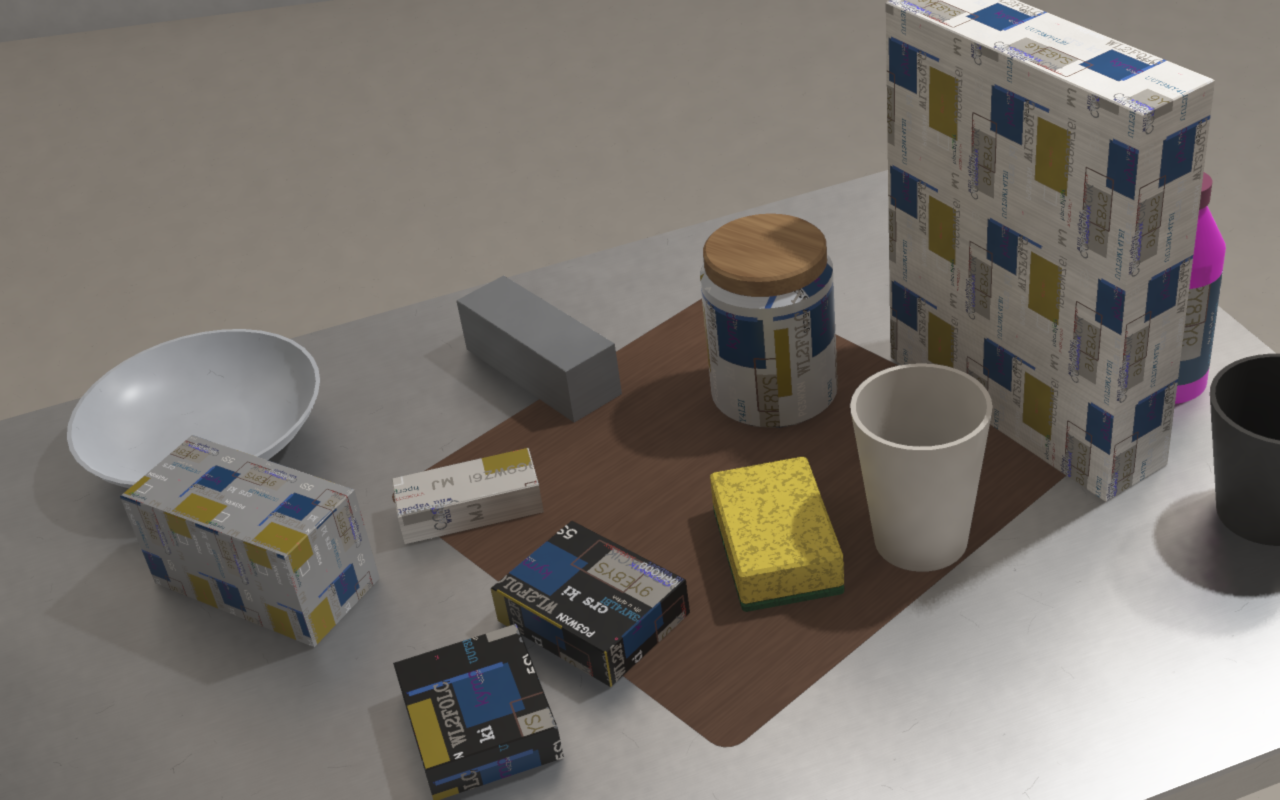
(1) The box near (x=467, y=495) from the sponge near (x=776, y=534), distance? A rough figure will do.
Solution: roughly 20 centimeters
(2) depth of the sponge near (x=776, y=534)
A rough figure will do.
Solution: It's roughly 94 centimeters from the lens.
(3) Please report the distance between the lens and the box near (x=467, y=495). A rough figure will do.
Solution: Approximately 101 centimeters.
(4) Relative to the bowl near (x=196, y=398), how far back does the surface at (x=1254, y=227) sit? A rough figure will do.
Solution: Roughly 139 centimeters farther from the camera.
(5) Of the surface at (x=490, y=337) and the surface at (x=584, y=602), is the latter farther from the camera?
Solution: no
